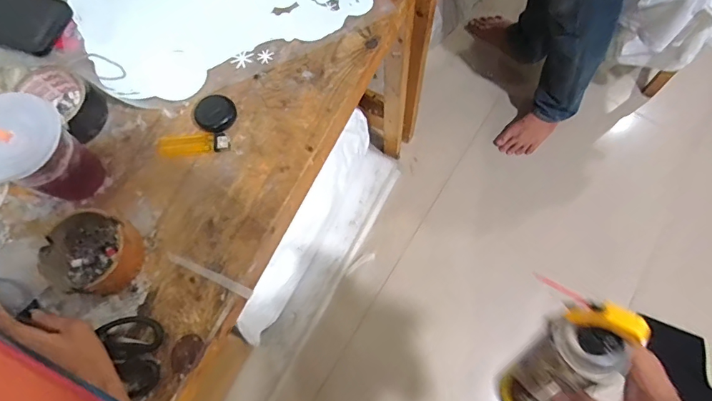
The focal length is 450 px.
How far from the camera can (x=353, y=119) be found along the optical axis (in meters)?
1.098

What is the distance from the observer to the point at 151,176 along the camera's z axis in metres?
0.542

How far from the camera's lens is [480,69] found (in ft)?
4.419

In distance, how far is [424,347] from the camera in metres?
1.159

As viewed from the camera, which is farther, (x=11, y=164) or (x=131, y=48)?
(x=131, y=48)

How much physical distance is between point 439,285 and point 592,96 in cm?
76.8

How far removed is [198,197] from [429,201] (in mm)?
794

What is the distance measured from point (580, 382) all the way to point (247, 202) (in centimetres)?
38.1

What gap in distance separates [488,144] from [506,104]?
154mm

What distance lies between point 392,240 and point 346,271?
146 mm

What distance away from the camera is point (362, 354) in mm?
1162

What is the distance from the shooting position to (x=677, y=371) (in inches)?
43.60

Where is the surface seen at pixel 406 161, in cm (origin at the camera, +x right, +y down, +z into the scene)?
(14.6, -11.1, 126.4)

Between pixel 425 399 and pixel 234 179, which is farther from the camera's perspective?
pixel 425 399

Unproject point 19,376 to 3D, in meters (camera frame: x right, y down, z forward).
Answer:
(-0.244, 0.128, 0.349)

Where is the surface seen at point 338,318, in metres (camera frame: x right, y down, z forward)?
(-0.043, 0.302, 1.164)

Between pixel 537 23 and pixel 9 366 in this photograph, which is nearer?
pixel 9 366

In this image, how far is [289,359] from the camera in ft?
3.617

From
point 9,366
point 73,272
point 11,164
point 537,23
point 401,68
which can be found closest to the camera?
point 9,366

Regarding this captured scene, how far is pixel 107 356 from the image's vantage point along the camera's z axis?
0.446 meters

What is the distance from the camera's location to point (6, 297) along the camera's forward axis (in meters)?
0.498

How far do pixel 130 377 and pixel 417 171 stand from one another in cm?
91.4

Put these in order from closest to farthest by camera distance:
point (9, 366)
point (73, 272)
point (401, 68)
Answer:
point (9, 366)
point (73, 272)
point (401, 68)
